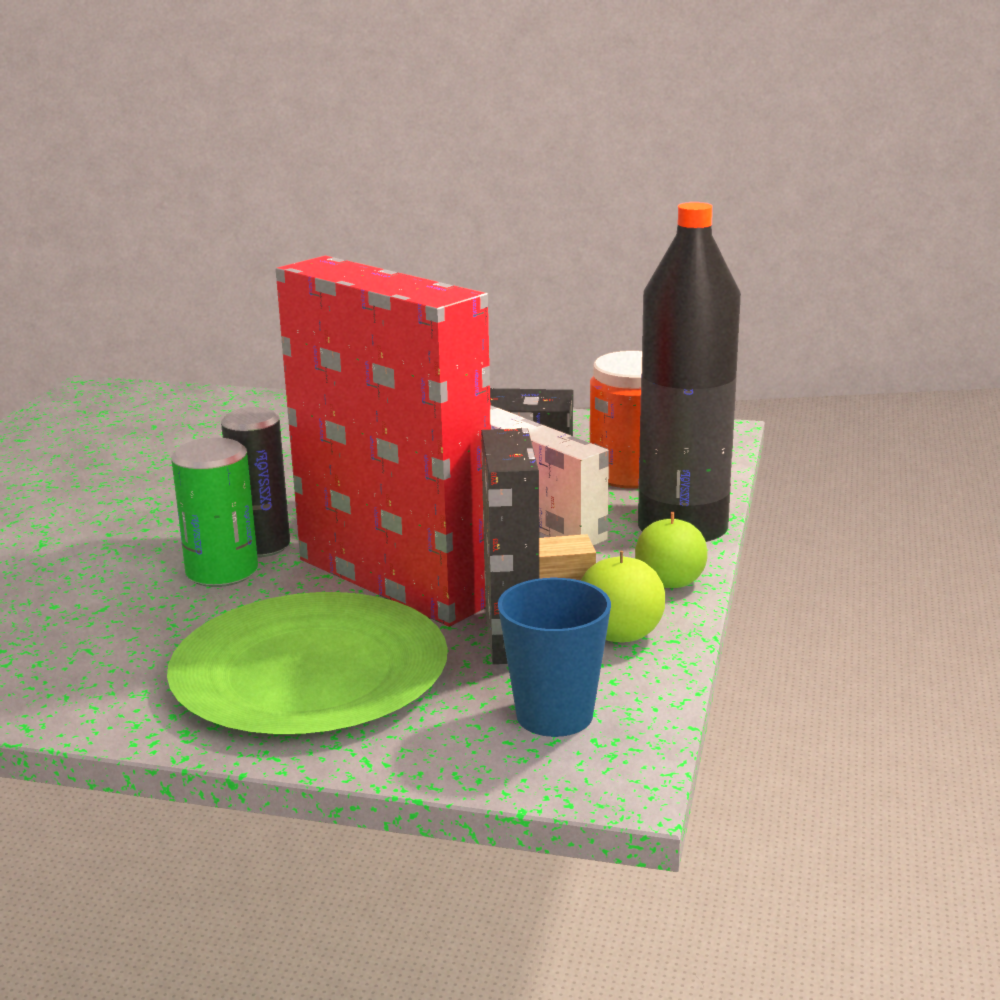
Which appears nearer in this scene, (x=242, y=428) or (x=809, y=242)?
(x=242, y=428)

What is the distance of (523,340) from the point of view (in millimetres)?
3737

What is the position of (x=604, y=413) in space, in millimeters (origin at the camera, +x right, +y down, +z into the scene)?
(106, -88, 1417)

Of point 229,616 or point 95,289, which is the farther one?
point 95,289

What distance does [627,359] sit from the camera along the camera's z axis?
143.7cm

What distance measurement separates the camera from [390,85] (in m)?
3.443

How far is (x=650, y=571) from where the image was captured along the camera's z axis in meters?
1.135

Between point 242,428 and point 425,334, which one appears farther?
point 242,428

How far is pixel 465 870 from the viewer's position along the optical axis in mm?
2041

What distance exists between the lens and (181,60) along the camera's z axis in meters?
3.378

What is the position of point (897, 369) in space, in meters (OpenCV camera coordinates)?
(1.103, -0.362, 3.864)

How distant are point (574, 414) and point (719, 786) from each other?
0.840 meters

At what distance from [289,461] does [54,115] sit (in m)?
2.248

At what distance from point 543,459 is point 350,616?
254 millimetres

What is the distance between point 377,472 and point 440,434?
0.095 metres

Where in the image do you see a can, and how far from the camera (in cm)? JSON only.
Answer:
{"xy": [263, 474], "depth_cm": 127.5}

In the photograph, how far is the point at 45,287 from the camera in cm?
357.0

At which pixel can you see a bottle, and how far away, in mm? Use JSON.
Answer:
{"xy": [689, 381], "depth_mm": 1255}

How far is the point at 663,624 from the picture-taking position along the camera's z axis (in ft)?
3.867
